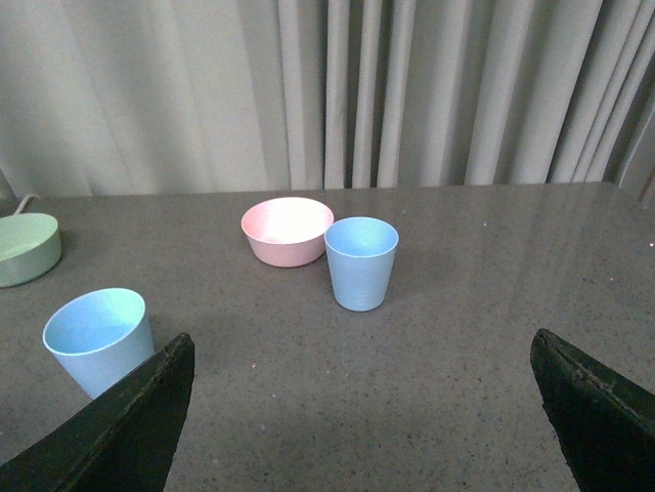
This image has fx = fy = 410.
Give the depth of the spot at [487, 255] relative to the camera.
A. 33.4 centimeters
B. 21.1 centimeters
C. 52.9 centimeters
C
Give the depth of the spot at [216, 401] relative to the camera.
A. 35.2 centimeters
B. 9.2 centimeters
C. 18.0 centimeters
A
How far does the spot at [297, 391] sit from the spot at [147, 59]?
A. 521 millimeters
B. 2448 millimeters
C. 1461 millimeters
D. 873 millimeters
A
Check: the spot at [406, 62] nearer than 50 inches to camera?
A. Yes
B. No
A
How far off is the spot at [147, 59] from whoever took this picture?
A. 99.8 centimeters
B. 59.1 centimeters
B
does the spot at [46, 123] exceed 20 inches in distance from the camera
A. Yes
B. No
A
